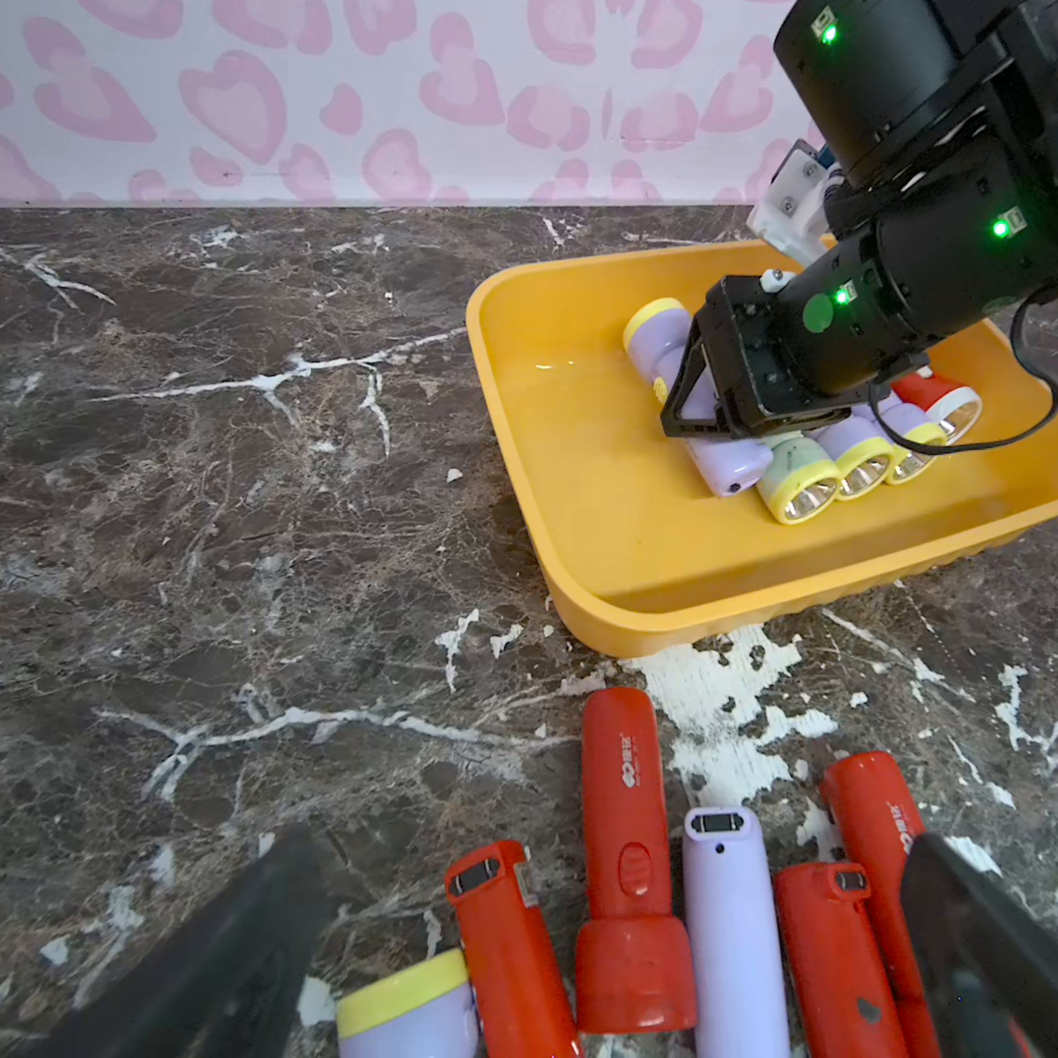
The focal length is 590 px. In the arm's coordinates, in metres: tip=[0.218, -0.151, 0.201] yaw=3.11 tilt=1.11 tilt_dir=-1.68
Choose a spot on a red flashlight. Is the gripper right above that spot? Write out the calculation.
Red flashlight: pixel (517, 994)
Where the gripper would land: (542, 934)
Error right in the image ≈ -0.007 m
Error up in the image ≈ -0.016 m
Image right, in the arm's axes = (cos(yaw), sin(yaw)) = (cos(3.11), sin(3.11)) = (-1.000, 0.032)
Image up, in the arm's axes = (-sin(yaw), cos(yaw)) = (-0.032, -1.000)
Move = error right × image right + error up × image up = -0.007 × (-1.000, 0.032) + (-0.016) × (-0.032, -1.000) = (0.008, 0.016) m
Target = tip + move = (0.218, -0.151) + (0.008, 0.016) = (0.226, -0.135) m
Length of the move = √(0.008² + 0.016²) = 0.018 m
Lined up (within 0.02 m)? 0.018 < 0.02, so yes
